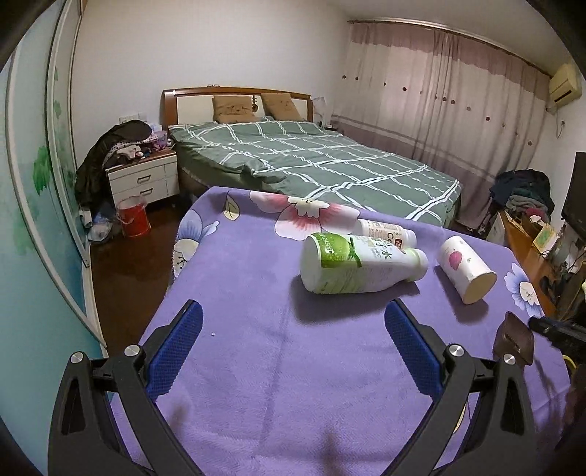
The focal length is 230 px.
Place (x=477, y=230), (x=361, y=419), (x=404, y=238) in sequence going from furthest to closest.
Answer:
(x=477, y=230) → (x=404, y=238) → (x=361, y=419)

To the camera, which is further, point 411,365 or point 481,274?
point 481,274

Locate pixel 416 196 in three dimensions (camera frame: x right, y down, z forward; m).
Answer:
(0.659, -0.235, 1.040)

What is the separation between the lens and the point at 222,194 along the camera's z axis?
347 mm

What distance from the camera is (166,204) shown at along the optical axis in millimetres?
1796

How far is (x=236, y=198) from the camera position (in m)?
0.345

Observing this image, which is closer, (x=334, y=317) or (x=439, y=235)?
(x=334, y=317)

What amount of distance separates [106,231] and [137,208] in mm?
356

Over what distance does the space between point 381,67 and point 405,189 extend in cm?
256.6

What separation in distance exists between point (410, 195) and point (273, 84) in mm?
2169

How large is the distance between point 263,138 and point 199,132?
547mm

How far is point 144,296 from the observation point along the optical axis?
3.437ft

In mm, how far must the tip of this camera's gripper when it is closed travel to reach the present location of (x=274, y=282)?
106

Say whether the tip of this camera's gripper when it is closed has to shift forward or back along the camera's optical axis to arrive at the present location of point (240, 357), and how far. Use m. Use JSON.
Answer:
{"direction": "forward", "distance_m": 0.030}

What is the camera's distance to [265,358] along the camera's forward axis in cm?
16.4

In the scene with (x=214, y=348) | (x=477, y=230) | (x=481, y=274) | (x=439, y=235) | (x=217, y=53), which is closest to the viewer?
(x=214, y=348)

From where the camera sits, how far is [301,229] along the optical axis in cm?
32.7

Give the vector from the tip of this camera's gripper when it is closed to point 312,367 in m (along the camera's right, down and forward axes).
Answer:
(0.018, 0.068, 0.030)

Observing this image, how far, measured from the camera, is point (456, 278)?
9.23 inches

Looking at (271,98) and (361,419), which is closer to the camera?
(361,419)

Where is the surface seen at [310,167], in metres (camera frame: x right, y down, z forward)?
(0.104, -0.403, 1.190)

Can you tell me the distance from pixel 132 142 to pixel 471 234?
361.1 cm

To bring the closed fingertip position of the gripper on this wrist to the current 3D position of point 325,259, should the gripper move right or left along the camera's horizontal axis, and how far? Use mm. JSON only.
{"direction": "right", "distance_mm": 30}

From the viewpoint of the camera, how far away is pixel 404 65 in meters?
2.071

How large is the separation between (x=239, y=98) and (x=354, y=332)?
2.382 meters

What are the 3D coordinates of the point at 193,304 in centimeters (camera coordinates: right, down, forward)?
(-4.8, 3.2, 10.1)

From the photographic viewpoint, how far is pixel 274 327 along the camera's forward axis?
0.190m
